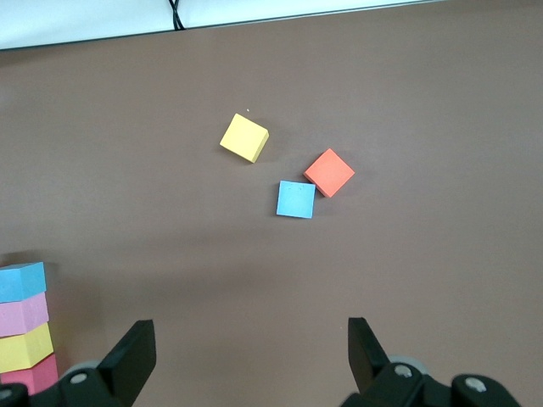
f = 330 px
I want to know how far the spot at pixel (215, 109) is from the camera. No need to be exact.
618 millimeters

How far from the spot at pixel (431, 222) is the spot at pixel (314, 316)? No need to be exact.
284 millimeters

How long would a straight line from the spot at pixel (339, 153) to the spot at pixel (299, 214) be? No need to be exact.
146 millimeters

